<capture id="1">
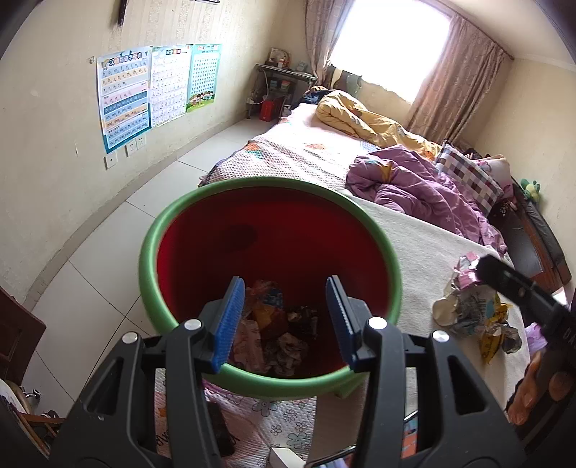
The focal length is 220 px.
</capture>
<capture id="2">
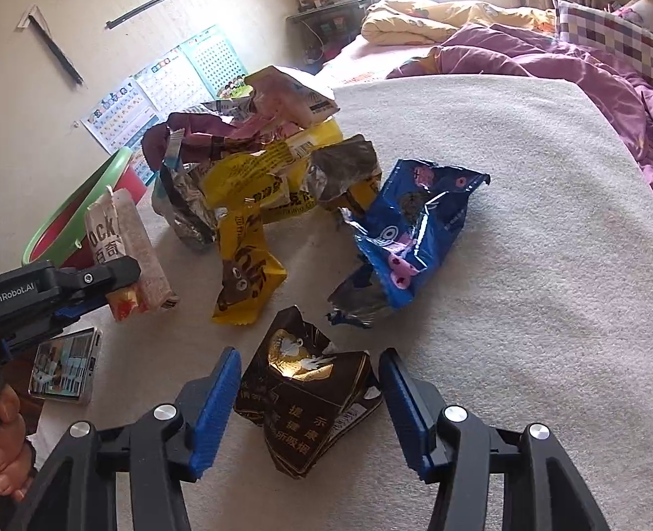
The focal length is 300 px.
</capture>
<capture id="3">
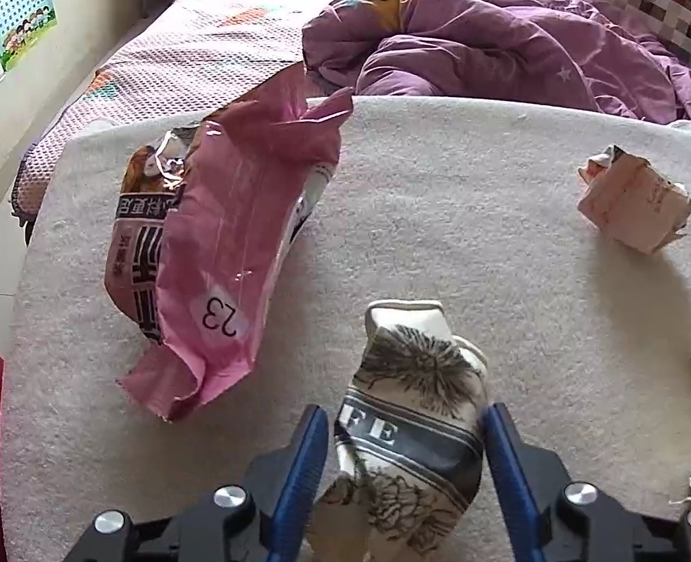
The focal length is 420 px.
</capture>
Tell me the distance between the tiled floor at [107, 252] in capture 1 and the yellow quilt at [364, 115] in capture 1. 214.9 cm
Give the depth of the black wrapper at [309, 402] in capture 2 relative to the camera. 10.2 cm
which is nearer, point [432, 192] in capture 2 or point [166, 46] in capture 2 Point [432, 192] in capture 2
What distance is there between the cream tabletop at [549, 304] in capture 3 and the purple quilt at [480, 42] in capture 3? 62.5 cm
